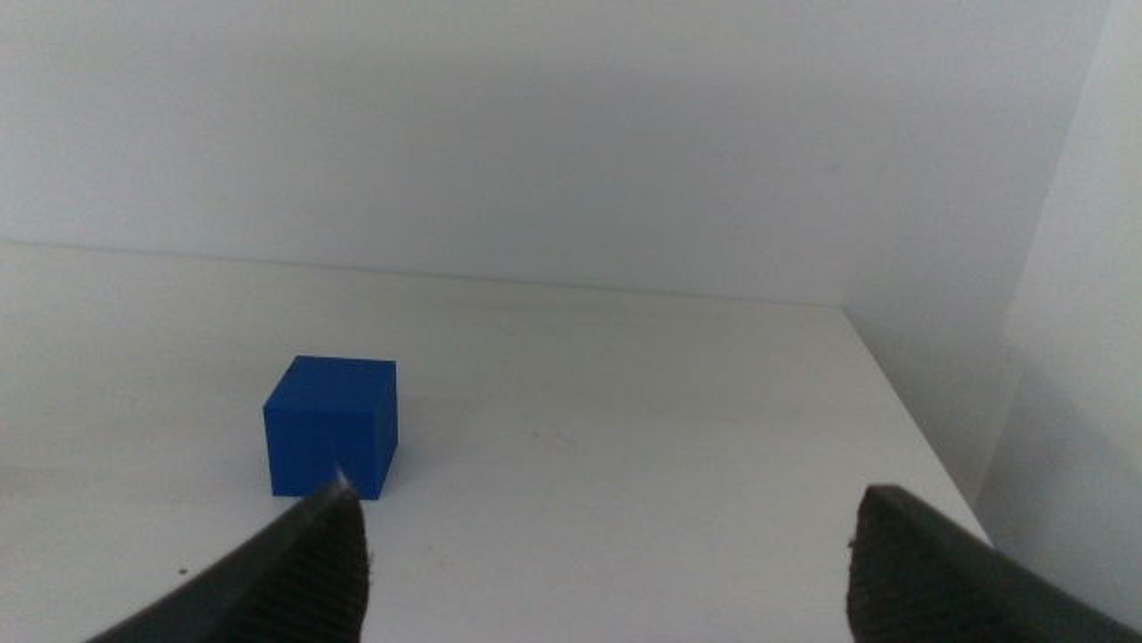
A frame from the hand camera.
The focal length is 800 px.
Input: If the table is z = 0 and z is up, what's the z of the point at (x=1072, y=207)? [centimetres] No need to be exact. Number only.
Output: 11
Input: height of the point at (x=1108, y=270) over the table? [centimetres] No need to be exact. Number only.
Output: 8
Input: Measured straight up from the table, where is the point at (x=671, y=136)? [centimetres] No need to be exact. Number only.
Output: 13
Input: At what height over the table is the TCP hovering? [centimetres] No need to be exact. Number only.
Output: 17
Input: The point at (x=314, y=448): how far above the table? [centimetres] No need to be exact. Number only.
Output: 3
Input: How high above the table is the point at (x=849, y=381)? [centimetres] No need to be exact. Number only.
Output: 0
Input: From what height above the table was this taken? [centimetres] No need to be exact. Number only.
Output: 25
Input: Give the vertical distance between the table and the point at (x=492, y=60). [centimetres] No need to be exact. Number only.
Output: 17
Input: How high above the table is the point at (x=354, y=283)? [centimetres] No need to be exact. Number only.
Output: 0
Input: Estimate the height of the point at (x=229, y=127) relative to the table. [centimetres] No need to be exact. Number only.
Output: 11
